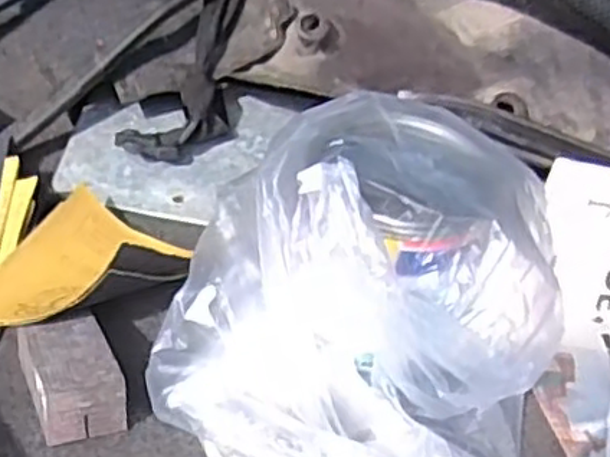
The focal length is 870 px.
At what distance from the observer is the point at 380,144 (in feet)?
1.586

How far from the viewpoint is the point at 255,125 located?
0.668 metres

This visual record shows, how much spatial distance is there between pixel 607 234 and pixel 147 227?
0.988 ft

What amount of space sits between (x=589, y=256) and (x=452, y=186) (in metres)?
0.162

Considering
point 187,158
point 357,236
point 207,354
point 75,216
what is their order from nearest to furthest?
point 357,236 → point 207,354 → point 75,216 → point 187,158

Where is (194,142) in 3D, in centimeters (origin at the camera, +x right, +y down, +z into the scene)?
(-8.0, -6.1, 62.8)

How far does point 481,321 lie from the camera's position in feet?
1.478

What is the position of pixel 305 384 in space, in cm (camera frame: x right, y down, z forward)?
(0.0, 8.0, 44.3)

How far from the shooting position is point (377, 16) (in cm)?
69.5

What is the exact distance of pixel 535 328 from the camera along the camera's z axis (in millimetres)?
454

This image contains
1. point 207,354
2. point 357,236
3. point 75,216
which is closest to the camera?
point 357,236

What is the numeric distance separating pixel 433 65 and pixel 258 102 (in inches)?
5.15

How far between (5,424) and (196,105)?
0.277m

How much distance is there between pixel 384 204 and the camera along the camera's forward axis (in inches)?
17.26

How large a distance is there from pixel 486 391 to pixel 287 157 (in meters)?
0.163

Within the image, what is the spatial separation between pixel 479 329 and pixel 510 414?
7.1cm

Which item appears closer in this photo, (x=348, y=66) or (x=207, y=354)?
(x=207, y=354)

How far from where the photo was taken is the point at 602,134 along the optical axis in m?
0.663

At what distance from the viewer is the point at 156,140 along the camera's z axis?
63.1 cm

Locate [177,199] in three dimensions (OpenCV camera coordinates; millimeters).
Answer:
(-91, -21, 617)

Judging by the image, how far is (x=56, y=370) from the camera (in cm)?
43.2

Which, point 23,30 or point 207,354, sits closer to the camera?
point 207,354
